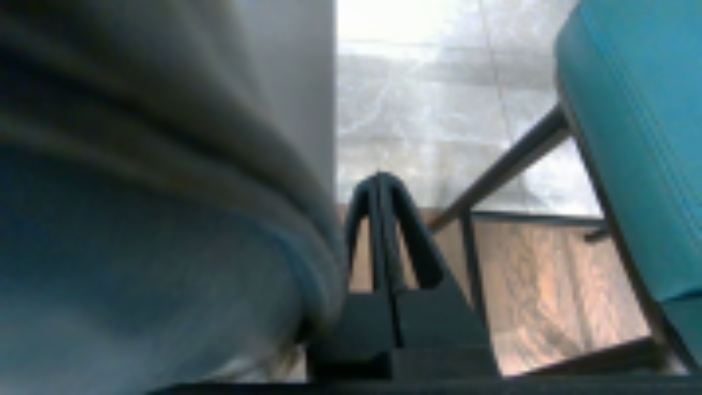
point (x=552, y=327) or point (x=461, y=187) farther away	point (x=461, y=187)
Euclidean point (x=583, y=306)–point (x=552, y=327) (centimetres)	9.8
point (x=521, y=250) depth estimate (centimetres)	86.9
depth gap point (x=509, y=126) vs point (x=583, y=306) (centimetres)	25.7
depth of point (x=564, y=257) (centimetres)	86.2
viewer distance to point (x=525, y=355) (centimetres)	75.4
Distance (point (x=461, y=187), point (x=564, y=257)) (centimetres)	29.7
